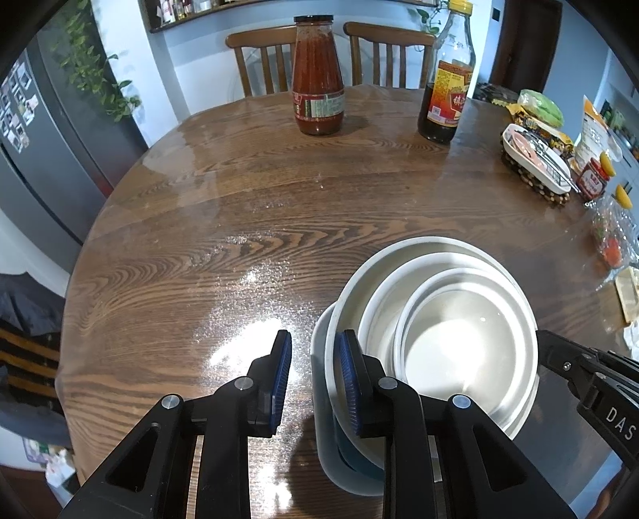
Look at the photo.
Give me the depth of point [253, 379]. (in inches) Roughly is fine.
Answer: 3 inches
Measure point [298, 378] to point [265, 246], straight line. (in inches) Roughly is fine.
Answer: 5 inches
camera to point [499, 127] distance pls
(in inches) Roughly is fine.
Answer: 14 inches
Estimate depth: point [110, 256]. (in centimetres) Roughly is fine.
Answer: 24 centimetres
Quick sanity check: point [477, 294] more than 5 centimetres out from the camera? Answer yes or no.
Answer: yes
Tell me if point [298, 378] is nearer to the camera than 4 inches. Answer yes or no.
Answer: no
